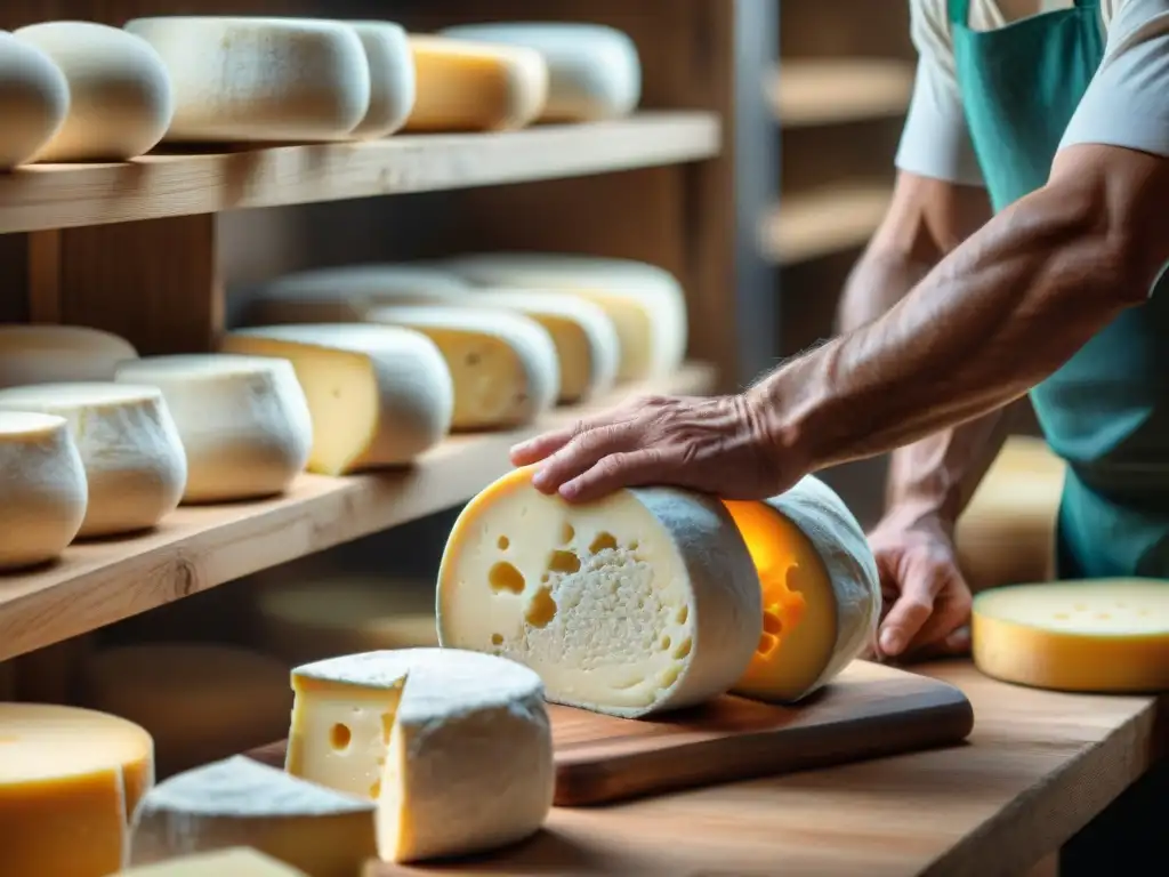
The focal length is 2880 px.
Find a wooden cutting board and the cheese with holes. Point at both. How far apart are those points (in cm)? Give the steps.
Wooden cutting board: pixel (744, 737), depth: about 192.7 cm
Cheese with holes: pixel (603, 593), depth: about 194.9 cm
Difference in the image plane: about 13.4 cm
Depth difference = 194.9 - 192.7 = 2.2 cm
Distance = sqrt(difference in the image plane^2 + depth difference^2) = sqrt(13.4^2 + 2.2^2) = 13.6 cm
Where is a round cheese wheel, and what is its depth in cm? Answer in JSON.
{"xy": [104, 91], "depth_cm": 197.9}
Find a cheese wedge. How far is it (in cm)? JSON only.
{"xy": [429, 745], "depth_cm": 174.0}
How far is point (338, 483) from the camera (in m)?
2.276
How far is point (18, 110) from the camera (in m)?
1.866
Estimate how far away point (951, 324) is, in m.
1.920
